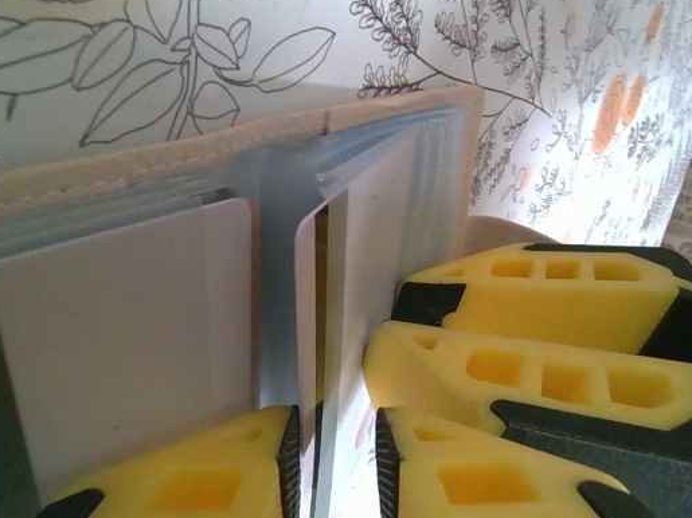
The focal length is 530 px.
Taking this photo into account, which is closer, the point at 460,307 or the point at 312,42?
the point at 312,42

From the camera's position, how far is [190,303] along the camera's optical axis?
0.08 m

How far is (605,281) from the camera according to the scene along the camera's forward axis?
0.399 ft

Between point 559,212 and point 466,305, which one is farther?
point 559,212

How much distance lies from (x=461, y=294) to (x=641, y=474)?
0.189 feet

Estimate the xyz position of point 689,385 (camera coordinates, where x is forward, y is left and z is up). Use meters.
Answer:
(0.088, -0.057, -0.021)

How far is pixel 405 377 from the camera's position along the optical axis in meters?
0.11

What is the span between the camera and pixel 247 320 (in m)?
0.09

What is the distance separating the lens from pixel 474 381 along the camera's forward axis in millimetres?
95

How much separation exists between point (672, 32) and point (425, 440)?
1.046 ft

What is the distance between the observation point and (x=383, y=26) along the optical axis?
0.10 m

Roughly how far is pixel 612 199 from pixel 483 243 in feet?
0.63

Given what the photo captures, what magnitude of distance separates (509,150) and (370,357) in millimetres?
95

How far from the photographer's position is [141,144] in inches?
2.92

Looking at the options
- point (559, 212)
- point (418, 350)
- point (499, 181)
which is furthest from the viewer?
point (559, 212)

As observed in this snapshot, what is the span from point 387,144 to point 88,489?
0.260ft

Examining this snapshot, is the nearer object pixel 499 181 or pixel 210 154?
pixel 210 154

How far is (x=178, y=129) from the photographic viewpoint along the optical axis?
0.08 m

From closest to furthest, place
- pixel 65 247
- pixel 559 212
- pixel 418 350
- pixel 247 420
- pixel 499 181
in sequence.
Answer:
pixel 65 247, pixel 247 420, pixel 418 350, pixel 499 181, pixel 559 212

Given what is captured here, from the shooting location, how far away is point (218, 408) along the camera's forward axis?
90 mm

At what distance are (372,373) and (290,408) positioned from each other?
35mm

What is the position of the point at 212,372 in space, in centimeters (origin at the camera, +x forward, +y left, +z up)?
(8.6, 2.2, -1.9)

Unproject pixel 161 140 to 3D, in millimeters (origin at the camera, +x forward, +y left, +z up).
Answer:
(76, 27, 18)
